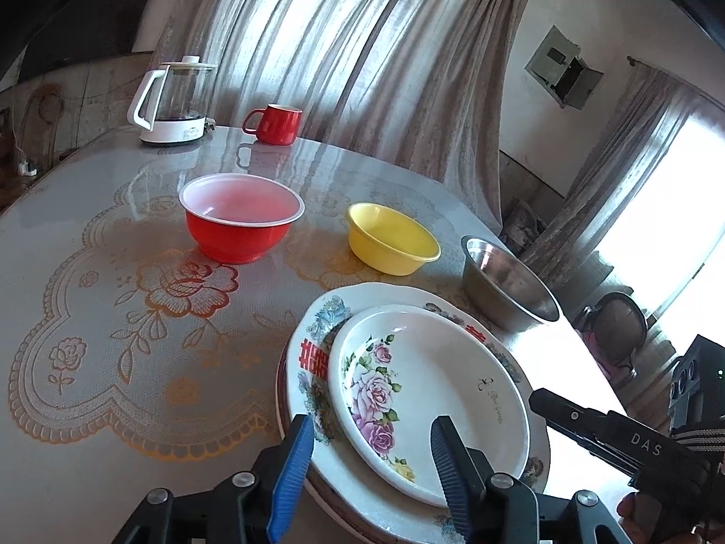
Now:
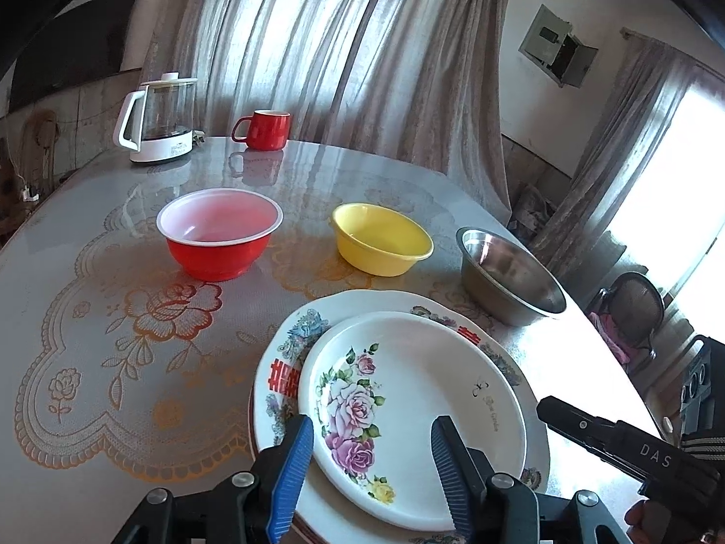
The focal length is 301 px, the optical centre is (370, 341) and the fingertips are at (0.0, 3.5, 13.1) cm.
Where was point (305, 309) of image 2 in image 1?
[330, 295]
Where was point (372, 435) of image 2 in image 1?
[391, 419]
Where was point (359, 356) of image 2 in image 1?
[376, 345]
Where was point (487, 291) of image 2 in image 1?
[488, 296]
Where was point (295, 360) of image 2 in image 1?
[321, 342]
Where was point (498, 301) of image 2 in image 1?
[498, 306]
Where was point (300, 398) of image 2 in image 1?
[329, 378]
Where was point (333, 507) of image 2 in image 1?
[362, 482]
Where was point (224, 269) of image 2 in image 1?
[243, 251]
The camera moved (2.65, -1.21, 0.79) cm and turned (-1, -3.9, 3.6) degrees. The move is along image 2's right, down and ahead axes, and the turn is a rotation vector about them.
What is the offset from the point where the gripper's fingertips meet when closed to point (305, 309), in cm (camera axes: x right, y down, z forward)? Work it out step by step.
In image 1: (330, 295)
Lens distortion: small
With the camera's turn undone = (330, 295) rotated by (1, 3.9, -3.6) degrees = (348, 292)
Parallax in x = 348 − 305 = 43 px
Pixels from centre = 348 − 370 = -22 px
Depth = (focal length × move right − pixels from centre × move ahead) / parallax = (301 × 2.65 − (-22) × 0.79) / 43 = (797.65 − (-17.38)) / 43 = 815.03 / 43 = 19.0 cm
Right of the camera = (x − centre x) × depth / focal length = (305 − 370) × 19.0 / 301 = -4.1 cm
Down from the camera = (y − centre y) × depth / focal length = (309 − 341) × 19.0 / 301 = -2.0 cm
Offset = (right, down, depth) − fingertips = (-4.1, -2.0, 19.0) − (0.0, 3.5, 13.1) = (-4.1, -5.5, 5.9) cm
Between the fingers? no
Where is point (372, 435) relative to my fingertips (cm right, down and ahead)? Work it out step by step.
In image 1: (391, 419)
Lens distortion: small
With the camera's turn undone = (391, 419) rotated by (1, 3.9, -3.6) degrees = (416, 412)
Parallax in x = 416 − 372 = 44 px
Pixels from centre = 416 − 370 = 46 px
Depth = (focal length × move right − pixels from centre × move ahead) / parallax = (301 × 2.65 − 46 × 0.79) / 44 = (797.65 − 36.34) / 44 = 761.31 / 44 = 17.3 cm
Right of the camera ≈ 0.1 cm
Down from the camera ≈ 5.6 cm
Offset = (right, down, depth) − fingertips = (0.1, 5.6, 17.3) − (0.0, 3.5, 13.1) = (0.1, 2.1, 4.2) cm
Between the fingers? no
